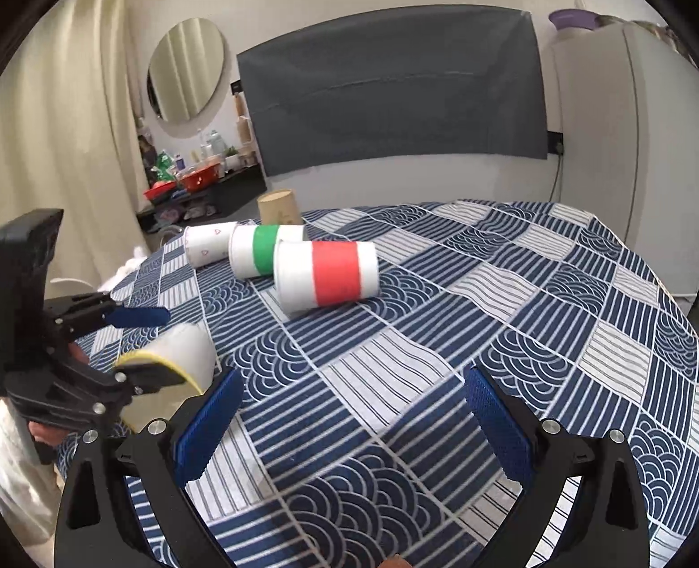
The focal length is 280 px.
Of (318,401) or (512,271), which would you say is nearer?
(318,401)

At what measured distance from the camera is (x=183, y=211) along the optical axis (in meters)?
1.03

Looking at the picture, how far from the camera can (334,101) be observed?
2.781ft

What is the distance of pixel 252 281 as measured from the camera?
1.134ft

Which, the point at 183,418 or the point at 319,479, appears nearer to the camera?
the point at 183,418

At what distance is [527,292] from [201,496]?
329mm

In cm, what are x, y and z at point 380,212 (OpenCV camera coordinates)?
(5.3, -12.3, 46.2)

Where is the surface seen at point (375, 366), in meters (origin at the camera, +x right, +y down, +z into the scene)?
(0.020, 0.063, 0.203)

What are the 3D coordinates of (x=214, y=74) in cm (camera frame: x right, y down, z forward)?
(-60.0, -94.0, 85.2)

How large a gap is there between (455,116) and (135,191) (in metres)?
1.47

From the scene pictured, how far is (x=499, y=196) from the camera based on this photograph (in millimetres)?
881

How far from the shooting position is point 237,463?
0.483 ft

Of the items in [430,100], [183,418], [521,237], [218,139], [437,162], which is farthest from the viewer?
[218,139]

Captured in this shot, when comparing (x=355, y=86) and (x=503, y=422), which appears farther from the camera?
(x=355, y=86)

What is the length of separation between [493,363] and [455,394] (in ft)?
0.14

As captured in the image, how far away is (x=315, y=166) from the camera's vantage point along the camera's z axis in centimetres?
101.9

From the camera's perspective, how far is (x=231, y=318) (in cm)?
28.5

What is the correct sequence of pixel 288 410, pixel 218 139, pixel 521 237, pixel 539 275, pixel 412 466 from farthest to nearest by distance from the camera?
1. pixel 218 139
2. pixel 521 237
3. pixel 539 275
4. pixel 288 410
5. pixel 412 466

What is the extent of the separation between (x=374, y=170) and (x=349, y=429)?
0.96 m

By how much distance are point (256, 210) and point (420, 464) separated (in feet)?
3.98

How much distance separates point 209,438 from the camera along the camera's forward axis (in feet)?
0.24

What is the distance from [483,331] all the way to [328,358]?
0.13m

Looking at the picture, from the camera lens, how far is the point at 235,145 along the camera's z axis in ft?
3.43
